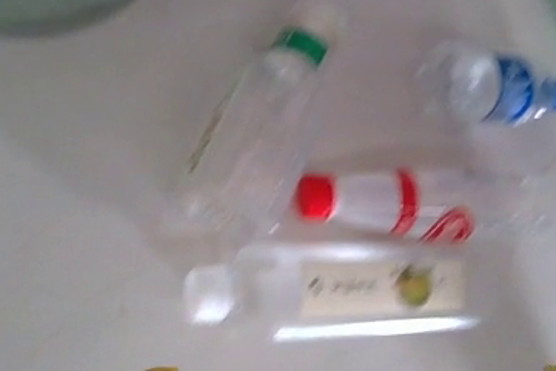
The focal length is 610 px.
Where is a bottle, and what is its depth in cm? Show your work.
Position in the image: (468, 82)
Endpoints: (483, 121), (502, 54)
Apparent size = √((502 - 483)² + (121 - 54)²) = 70 px
True size ≈ 5.4 cm
Depth = focal length × true size / apparent size = 610 × 5.4 / 70 = 47.1 cm
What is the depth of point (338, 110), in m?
0.45
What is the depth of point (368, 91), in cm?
46.7
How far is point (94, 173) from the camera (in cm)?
34.7
